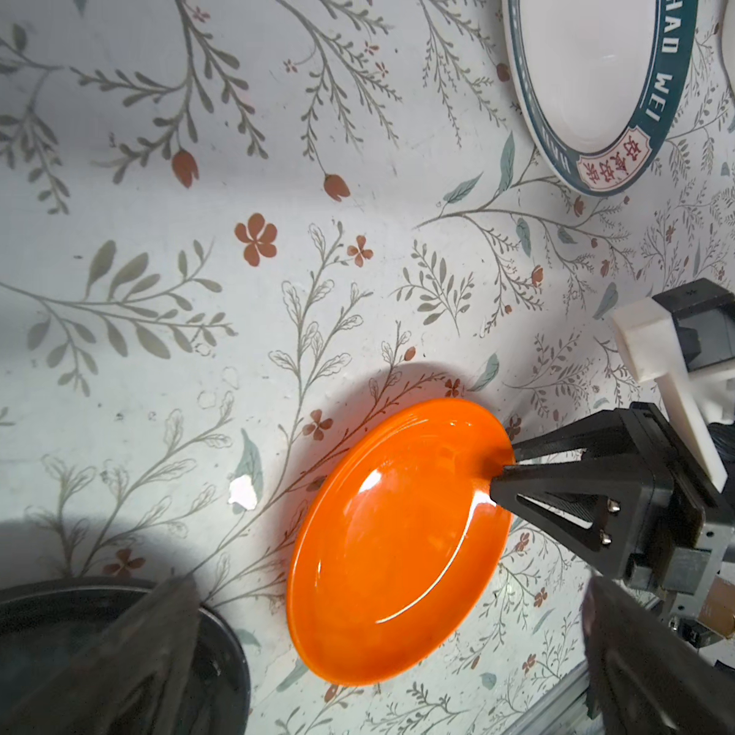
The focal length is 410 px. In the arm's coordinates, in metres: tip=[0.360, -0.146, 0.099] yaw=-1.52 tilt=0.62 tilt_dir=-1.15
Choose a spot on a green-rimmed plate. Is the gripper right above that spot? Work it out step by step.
Green-rimmed plate: pixel (600, 57)
Going straight down, the gripper lands at: (254, 441)
Gap right in the picture ≈ 0.219 m
Gap up in the picture ≈ 0.178 m
Picture right, in the arm's axes = (cos(yaw), sin(yaw)) = (cos(-1.52), sin(-1.52)) = (0.051, -0.999)
Picture up, in the arm's axes = (-sin(yaw), cos(yaw)) = (0.999, 0.051)
Move = gap right * picture right + gap up * picture up = 0.219 * (0.051, -0.999) + 0.178 * (0.999, 0.051) = (0.189, -0.210) m
New position = tip + move = (0.360, -0.146) + (0.189, -0.210) = (0.549, -0.356) m
Distance to move = sqrt(0.189^2 + (-0.210)^2) = 0.283 m
Lined up (within 0.02 m)? 0.283 >= 0.02, so no
